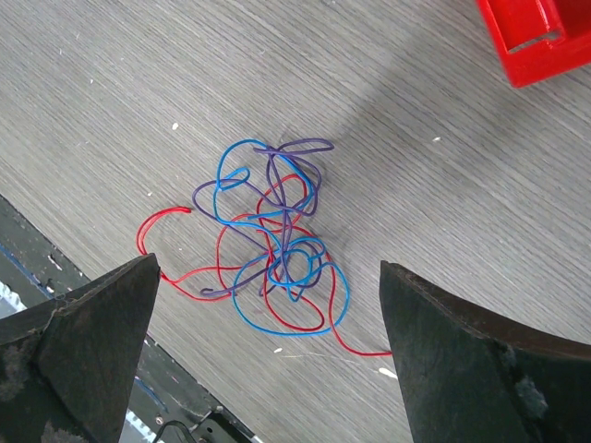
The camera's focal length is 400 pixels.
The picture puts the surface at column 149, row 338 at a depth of 36.7 cm.
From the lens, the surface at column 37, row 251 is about 38.9 cm away.
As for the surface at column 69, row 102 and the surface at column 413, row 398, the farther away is the surface at column 69, row 102.
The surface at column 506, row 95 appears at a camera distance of 20.4 cm.
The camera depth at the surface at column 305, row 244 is 26.7 cm.
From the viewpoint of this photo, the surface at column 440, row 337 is 9.8 cm away.
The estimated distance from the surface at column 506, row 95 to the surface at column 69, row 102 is 30.7 cm.
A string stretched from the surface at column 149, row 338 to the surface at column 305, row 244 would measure 19.9 cm.
